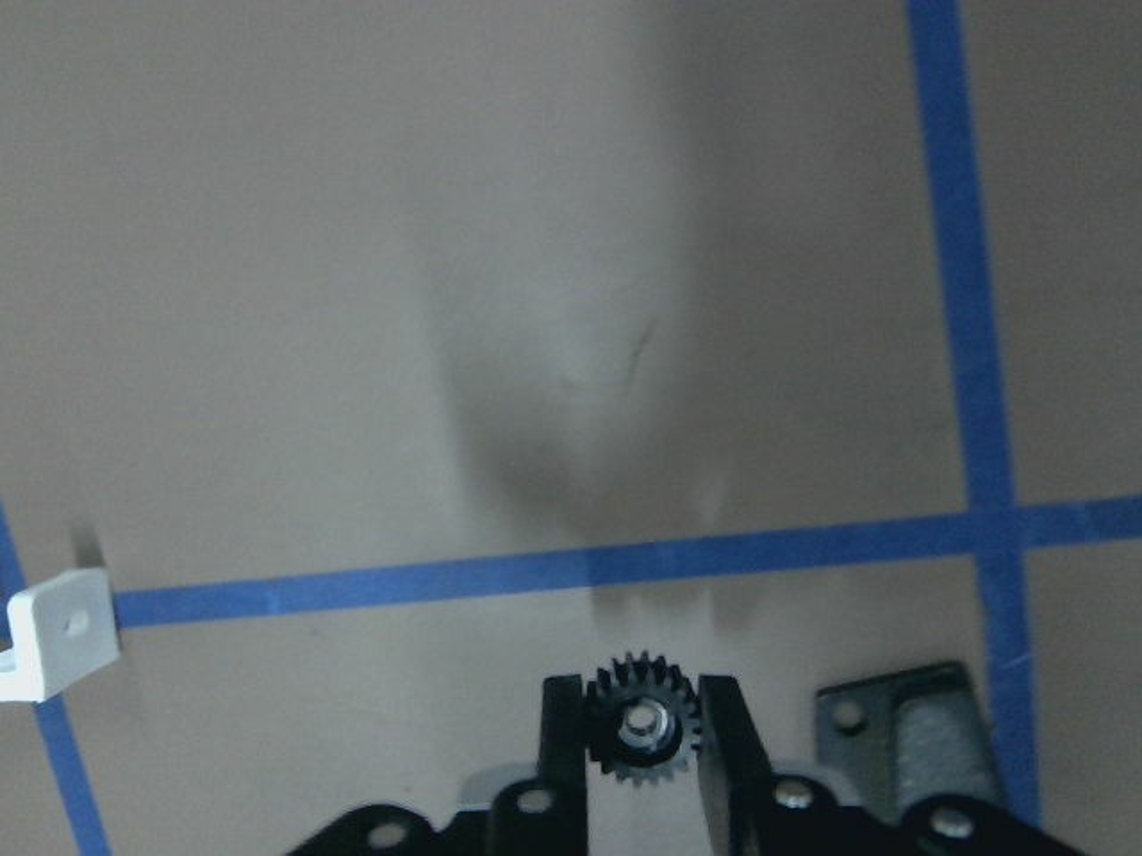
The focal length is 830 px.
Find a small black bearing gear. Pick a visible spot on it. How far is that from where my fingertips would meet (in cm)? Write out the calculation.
Where the fingertips would meet: pixel (639, 727), depth ~ 16.0 cm
Small black bearing gear: pixel (645, 723), depth ~ 14.3 cm
Ahead = object depth - fingertip depth = 14.3 - 16.0 = -1.7 cm
Right of the fingertips ~ 0.0 cm
Down from the fingertips ~ -0.7 cm
Distance = sqrt(ahead**2 + right**2 + down**2) = sqrt((-1.7)**2 + 0.0**2 + (-0.7)**2) = 1.8 cm
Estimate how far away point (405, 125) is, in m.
0.18
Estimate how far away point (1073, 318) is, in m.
0.17
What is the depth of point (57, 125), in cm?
18.6
